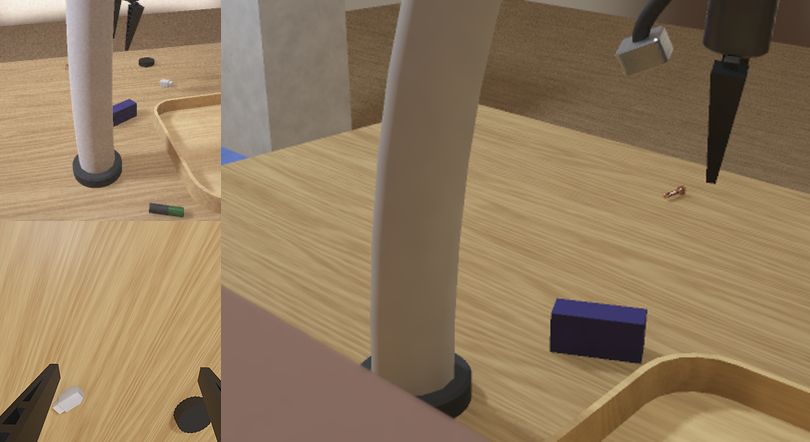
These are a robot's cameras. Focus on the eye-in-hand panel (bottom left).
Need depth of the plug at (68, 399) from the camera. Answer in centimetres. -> 25.6 centimeters
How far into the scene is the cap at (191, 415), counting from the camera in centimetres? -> 29.8 centimeters
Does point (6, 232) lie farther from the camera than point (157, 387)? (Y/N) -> N
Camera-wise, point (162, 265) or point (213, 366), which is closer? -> point (162, 265)
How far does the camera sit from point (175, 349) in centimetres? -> 26.8 centimeters
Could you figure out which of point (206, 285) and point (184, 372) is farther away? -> point (184, 372)
